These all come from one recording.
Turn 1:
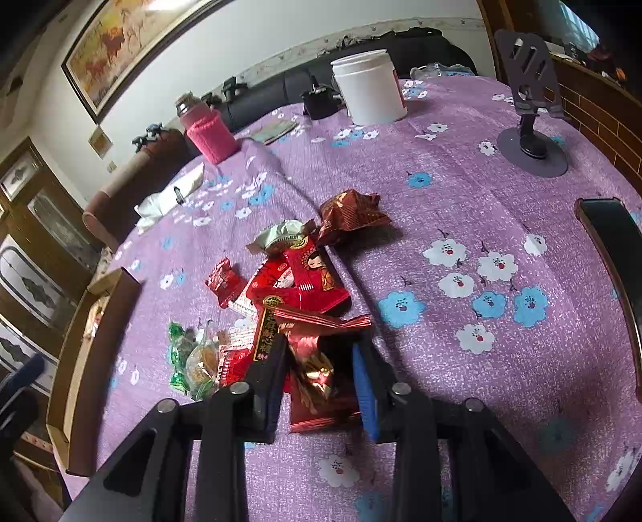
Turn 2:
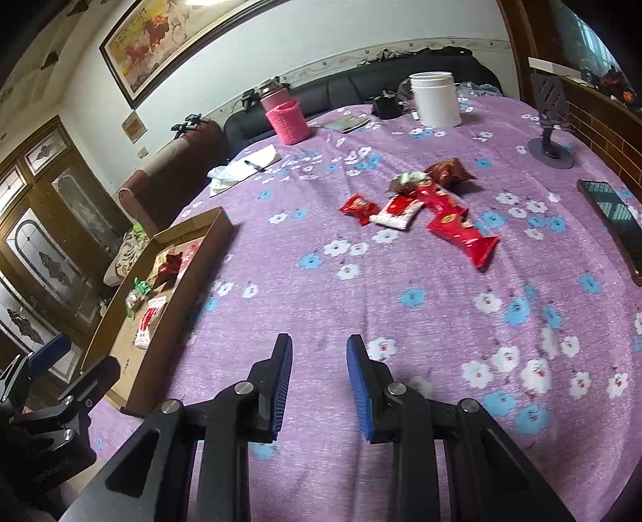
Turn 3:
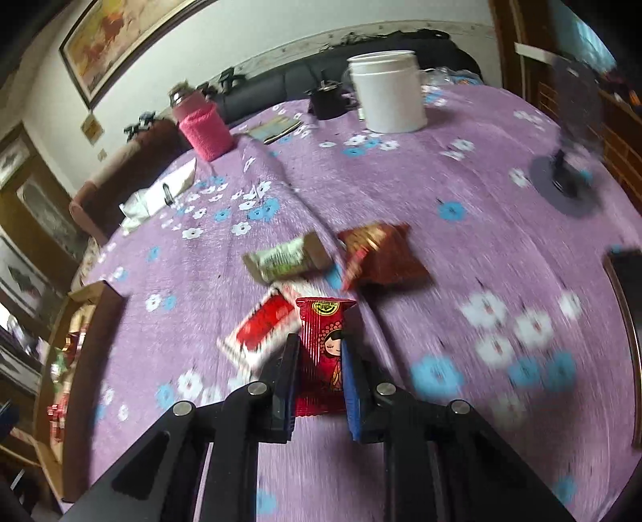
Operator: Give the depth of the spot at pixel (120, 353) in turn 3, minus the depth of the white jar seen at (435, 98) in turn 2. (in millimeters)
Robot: -111 millimetres
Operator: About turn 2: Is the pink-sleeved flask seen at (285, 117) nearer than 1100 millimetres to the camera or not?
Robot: yes
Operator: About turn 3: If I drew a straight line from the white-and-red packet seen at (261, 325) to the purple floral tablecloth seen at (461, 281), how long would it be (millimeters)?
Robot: 125 millimetres
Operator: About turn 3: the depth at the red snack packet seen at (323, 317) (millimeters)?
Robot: 125 millimetres
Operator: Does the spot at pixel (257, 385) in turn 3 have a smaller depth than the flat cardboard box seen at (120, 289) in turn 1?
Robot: yes
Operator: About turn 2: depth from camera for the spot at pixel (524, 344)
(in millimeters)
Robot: 115 millimetres
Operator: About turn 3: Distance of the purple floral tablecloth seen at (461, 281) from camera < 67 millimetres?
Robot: no
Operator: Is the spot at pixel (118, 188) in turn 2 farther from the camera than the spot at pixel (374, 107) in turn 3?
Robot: yes
